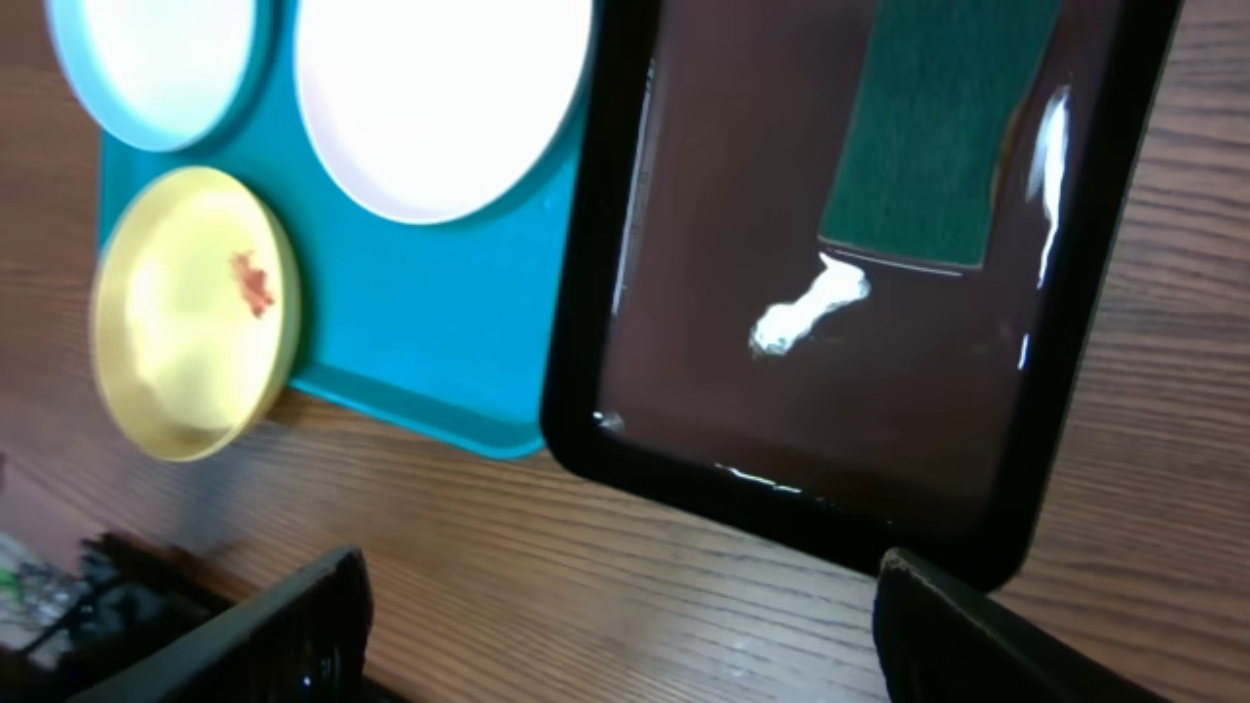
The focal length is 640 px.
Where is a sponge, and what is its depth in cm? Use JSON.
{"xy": [958, 49], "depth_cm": 20.9}
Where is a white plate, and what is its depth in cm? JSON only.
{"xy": [436, 79], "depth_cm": 33.1}
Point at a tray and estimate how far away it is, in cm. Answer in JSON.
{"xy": [426, 295], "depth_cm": 34.9}
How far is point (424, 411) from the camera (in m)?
0.351
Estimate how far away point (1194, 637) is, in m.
0.216
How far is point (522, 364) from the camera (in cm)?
32.6
